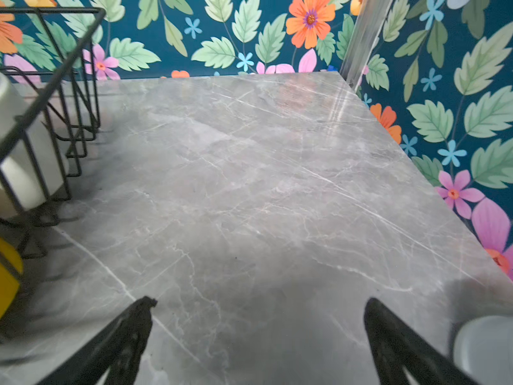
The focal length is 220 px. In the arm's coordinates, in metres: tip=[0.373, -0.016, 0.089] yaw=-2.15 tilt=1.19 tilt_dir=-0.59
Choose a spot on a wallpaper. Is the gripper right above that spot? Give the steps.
Wallpaper: at (453, 90)
Going straight down, the gripper lands at: (250, 339)
Error right in the picture ≈ 0.264 m
Error up in the picture ≈ 0.245 m
Picture right, in the arm's axes = (cos(yaw), sin(yaw)) = (cos(-2.15), sin(-2.15)) = (-0.547, -0.837)
Picture up, in the arm's axes = (-sin(yaw), cos(yaw)) = (0.837, -0.547)
Move = error right × picture right + error up × picture up = 0.264 × (-0.547, -0.837) + 0.245 × (0.837, -0.547) = (0.061, -0.355) m
Goal = tip + move = (0.373, -0.016) + (0.061, -0.355) = (0.434, -0.371) m
Distance to move = √(0.061² + (-0.355)²) = 0.360 m
Lined up (within 0.02 m)? 0.360 ≥ 0.02, so no
